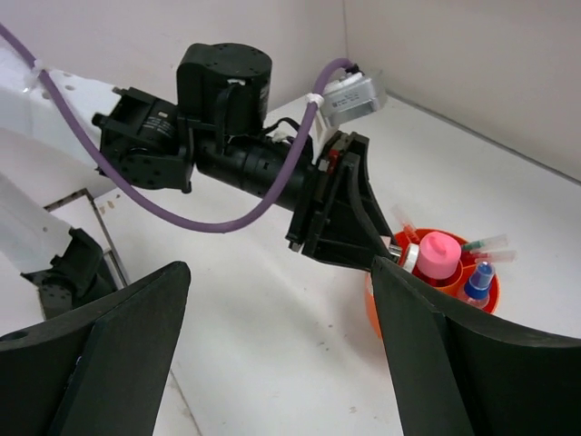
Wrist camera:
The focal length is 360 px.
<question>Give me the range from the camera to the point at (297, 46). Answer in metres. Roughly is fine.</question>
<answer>0.86 m.</answer>
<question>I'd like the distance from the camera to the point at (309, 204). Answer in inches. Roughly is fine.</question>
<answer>11 in.</answer>
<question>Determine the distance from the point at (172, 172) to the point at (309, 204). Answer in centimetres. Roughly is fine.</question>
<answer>12 cm.</answer>
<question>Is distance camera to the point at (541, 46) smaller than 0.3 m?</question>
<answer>No.</answer>
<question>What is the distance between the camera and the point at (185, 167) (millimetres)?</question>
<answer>304 mm.</answer>
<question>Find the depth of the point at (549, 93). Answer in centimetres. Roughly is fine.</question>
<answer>59 cm.</answer>
